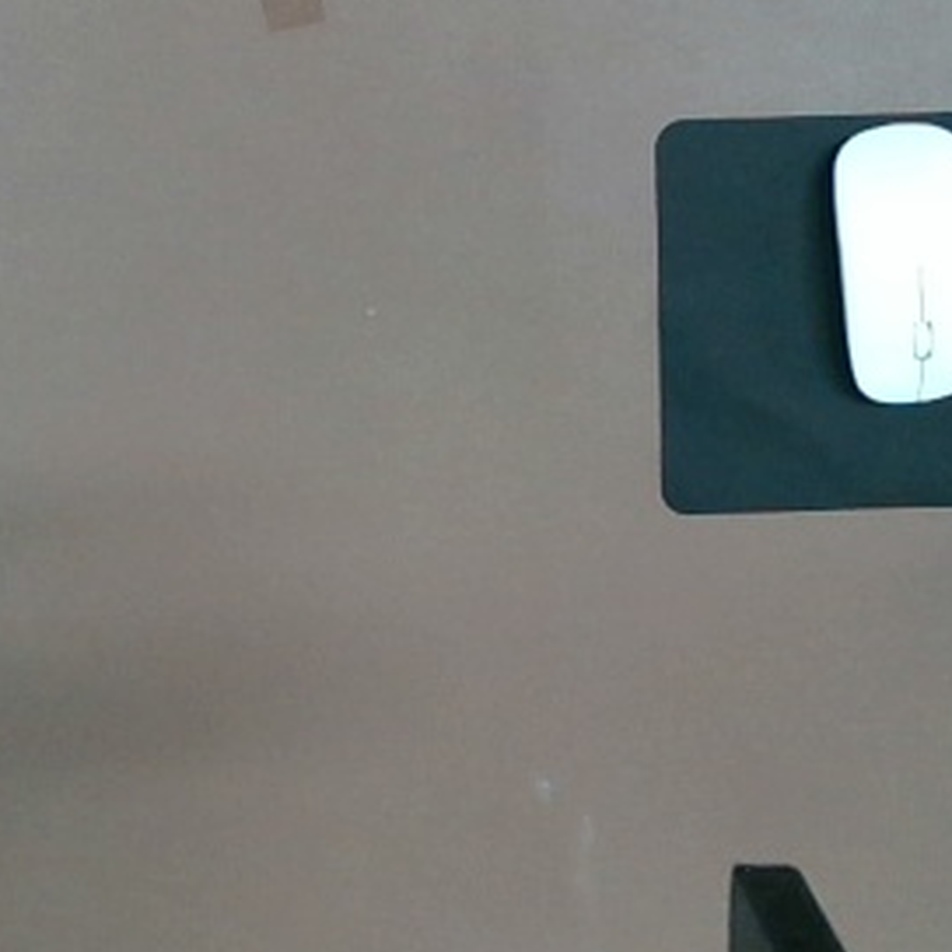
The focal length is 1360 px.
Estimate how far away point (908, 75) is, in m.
0.54
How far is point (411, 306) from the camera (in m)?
0.56
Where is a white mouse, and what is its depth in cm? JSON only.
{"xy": [911, 201], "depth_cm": 53.9}
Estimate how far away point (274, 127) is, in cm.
54.7
